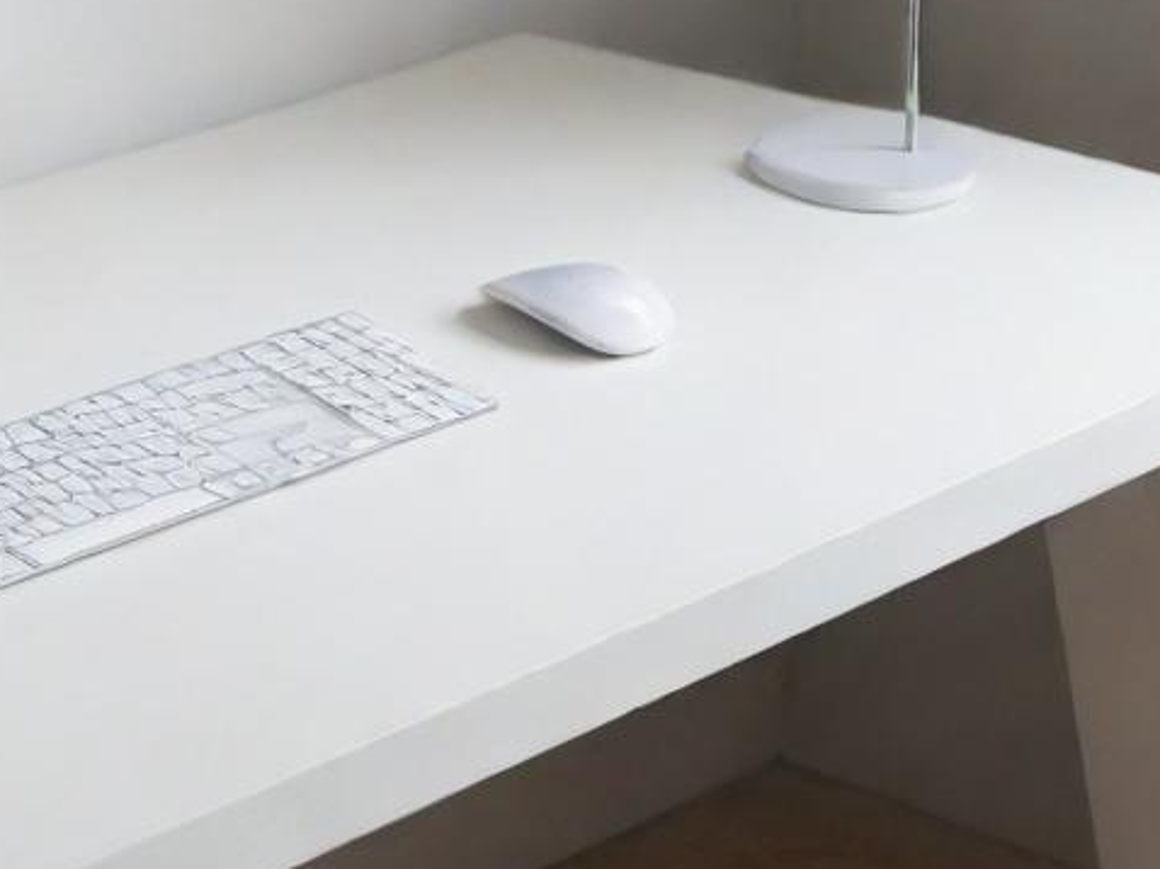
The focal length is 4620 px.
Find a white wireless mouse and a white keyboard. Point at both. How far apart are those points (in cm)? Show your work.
White wireless mouse: pixel (590, 304), depth ≈ 232.8 cm
White keyboard: pixel (98, 472), depth ≈ 218.4 cm
Offset in the image plane ≈ 26.1 cm
Depth offset = 232.8 − 218.4 = 14.4 cm
Total distance = √(offset in the image plane² + depth offset²) = √(26.1² + 14.4²) = 29.8 cm
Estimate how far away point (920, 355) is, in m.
2.294
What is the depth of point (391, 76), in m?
2.867
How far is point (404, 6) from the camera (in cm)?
289.3
